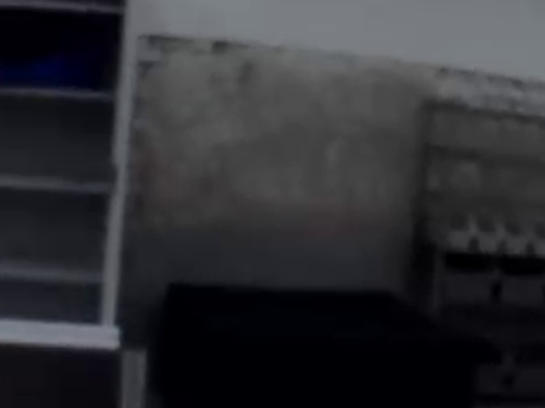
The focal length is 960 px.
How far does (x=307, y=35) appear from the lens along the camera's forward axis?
4.197 metres

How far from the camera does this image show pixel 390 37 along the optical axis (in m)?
4.271

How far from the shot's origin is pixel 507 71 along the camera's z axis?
4.390 meters

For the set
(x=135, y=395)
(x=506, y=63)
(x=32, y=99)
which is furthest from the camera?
(x=506, y=63)

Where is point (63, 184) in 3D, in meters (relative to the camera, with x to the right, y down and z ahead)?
(-0.824, -0.082, 3.733)

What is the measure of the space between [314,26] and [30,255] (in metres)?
1.589

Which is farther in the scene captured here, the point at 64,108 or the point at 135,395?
the point at 64,108

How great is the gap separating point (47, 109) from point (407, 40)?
5.397 feet

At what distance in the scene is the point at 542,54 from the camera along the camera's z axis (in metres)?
4.425

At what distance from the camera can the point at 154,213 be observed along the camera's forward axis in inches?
163.84

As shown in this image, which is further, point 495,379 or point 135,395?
point 495,379

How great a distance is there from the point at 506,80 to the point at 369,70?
0.688 meters

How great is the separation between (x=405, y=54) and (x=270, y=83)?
0.645 metres

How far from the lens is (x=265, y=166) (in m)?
4.227

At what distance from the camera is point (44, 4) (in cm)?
362.7

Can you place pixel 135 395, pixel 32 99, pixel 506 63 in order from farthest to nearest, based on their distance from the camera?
pixel 506 63 → pixel 32 99 → pixel 135 395

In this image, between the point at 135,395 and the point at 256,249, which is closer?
the point at 135,395

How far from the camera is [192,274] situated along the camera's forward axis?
420.8cm

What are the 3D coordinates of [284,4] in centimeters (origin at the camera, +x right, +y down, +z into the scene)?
(6.4, -88.8, 416.3)

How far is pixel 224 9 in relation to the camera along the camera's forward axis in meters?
4.119

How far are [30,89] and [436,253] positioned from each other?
6.179 feet

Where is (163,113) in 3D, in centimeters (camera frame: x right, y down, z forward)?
(-46.9, -39.6, 413.6)

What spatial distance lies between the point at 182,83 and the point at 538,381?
2.174 metres
